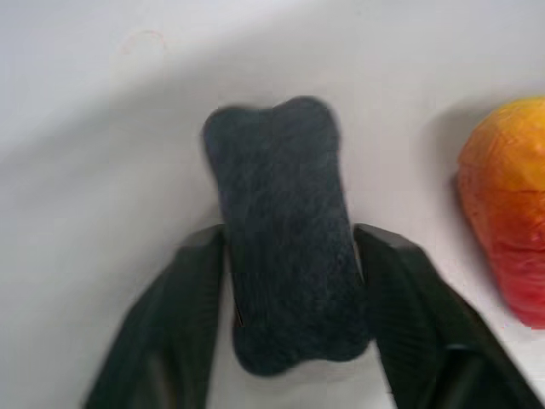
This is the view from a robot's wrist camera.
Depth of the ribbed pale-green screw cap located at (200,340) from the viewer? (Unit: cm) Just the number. no ribbed pale-green screw cap visible
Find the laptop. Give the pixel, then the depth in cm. no laptop in this image
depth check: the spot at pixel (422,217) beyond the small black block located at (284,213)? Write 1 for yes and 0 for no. 1
